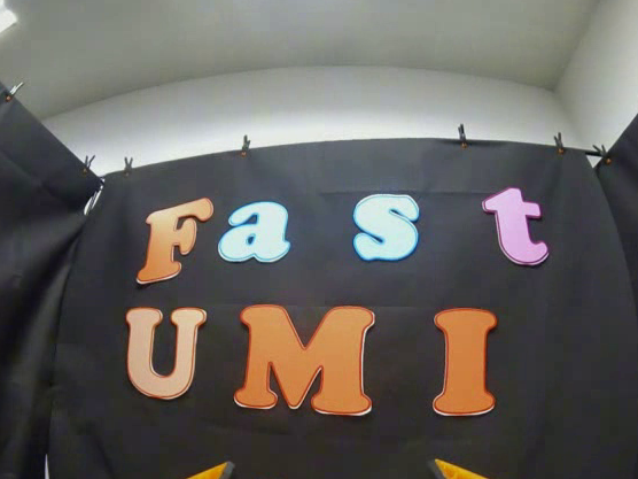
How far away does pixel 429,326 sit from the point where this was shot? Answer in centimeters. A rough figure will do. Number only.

82

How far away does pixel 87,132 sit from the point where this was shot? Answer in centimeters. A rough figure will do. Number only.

207

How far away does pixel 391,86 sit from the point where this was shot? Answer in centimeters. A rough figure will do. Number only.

197

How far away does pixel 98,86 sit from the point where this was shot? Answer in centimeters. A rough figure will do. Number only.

210

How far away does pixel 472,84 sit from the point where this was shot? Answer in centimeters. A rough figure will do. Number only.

196

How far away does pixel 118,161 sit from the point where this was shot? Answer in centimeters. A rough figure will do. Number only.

183

